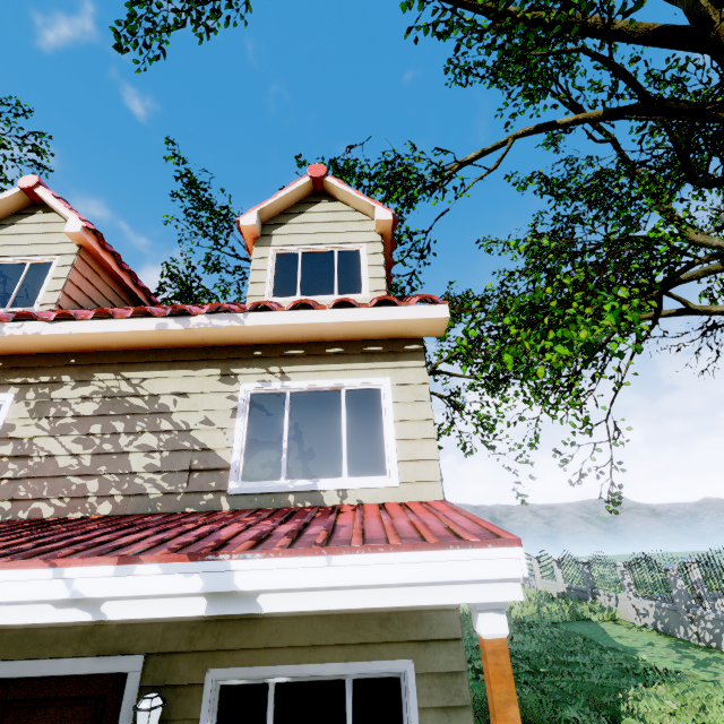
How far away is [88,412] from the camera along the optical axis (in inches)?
185

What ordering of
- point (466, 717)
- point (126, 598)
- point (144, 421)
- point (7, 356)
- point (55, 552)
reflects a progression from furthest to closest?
1. point (7, 356)
2. point (144, 421)
3. point (466, 717)
4. point (55, 552)
5. point (126, 598)

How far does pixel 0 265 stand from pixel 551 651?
17931 mm

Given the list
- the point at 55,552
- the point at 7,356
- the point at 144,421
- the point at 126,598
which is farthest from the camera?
the point at 7,356

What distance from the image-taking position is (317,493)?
13.8ft

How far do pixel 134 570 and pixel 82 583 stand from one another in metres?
0.29

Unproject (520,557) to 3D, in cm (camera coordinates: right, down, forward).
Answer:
(93, 114, 212)

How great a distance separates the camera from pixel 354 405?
4754 mm

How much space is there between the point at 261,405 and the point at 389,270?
3862 mm

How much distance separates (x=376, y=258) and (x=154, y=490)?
14.5 feet

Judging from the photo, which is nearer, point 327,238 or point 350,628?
point 350,628

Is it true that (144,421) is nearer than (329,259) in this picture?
Yes

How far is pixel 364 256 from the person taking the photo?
19.1 ft

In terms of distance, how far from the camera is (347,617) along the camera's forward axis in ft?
12.1

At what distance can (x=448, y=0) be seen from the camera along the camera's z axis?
8.77 meters

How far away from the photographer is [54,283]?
5656 mm

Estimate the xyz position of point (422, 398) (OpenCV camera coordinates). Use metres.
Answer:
(0.79, 0.48, 4.72)

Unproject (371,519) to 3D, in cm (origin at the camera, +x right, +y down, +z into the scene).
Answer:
(8, 137, 315)

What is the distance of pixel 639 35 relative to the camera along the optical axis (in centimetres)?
779

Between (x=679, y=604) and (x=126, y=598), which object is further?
(x=679, y=604)

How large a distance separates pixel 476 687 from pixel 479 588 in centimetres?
1040

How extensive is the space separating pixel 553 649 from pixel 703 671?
3.86m

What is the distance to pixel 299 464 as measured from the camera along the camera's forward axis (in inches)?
174
